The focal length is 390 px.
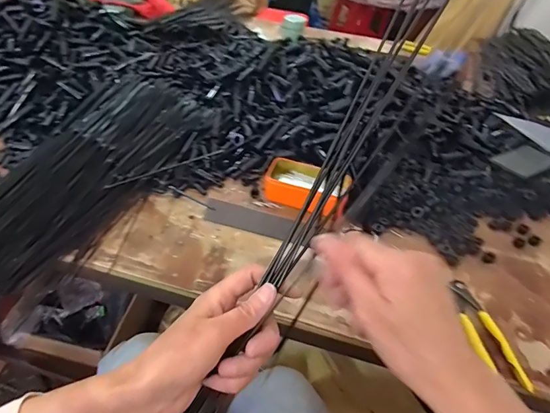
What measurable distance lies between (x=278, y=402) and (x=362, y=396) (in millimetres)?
605

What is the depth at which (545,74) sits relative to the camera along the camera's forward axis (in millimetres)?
1101

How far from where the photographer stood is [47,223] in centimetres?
57.7

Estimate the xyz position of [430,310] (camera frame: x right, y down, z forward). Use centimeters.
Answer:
(9.7, 6.6, 26.0)

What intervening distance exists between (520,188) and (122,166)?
2.409ft

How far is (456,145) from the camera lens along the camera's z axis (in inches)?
32.86

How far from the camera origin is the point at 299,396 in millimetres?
524

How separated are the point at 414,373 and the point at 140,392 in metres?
0.19

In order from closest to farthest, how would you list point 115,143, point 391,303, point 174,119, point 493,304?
point 391,303 < point 493,304 < point 115,143 < point 174,119

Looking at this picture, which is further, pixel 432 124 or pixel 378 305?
pixel 432 124

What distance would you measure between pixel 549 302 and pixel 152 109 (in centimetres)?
73.8

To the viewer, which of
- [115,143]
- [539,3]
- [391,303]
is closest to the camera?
[391,303]

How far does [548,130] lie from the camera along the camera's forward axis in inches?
36.22

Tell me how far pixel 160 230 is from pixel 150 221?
29 mm

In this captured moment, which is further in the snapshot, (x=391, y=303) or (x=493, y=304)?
(x=493, y=304)

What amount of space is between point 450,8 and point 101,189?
179.9cm

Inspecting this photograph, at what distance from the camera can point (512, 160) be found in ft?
2.71

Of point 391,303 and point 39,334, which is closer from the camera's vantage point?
point 391,303

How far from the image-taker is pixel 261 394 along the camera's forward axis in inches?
21.33

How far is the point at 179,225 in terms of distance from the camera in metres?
0.65

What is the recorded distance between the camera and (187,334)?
0.926ft

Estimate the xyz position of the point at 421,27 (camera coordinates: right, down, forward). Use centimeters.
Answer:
(68.3, -85.0, 197.4)

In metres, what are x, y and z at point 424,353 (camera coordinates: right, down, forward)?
(0.094, 0.095, 0.262)
